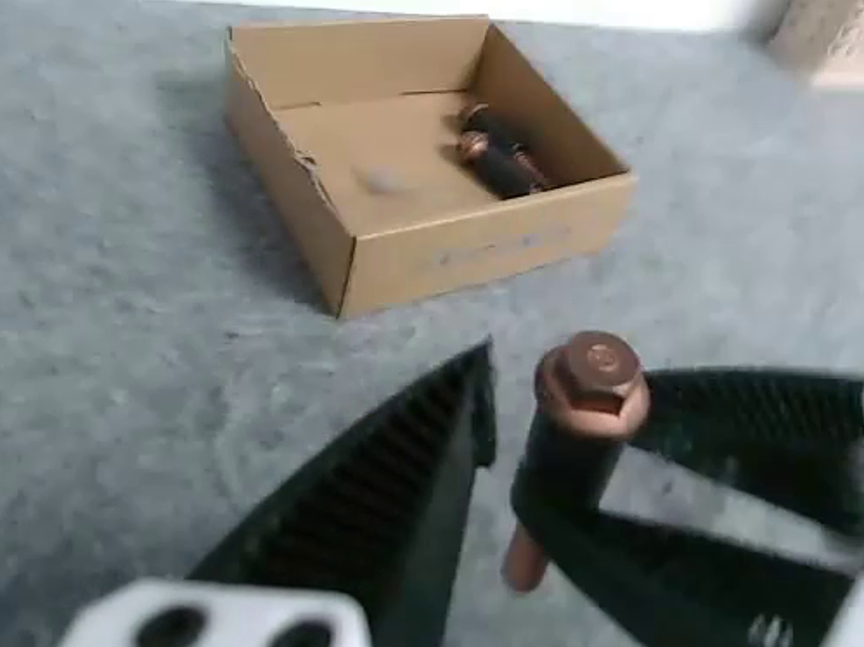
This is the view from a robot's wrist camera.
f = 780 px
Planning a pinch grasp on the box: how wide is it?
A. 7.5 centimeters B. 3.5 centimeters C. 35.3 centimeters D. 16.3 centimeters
D.

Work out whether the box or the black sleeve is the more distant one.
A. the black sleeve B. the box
B.

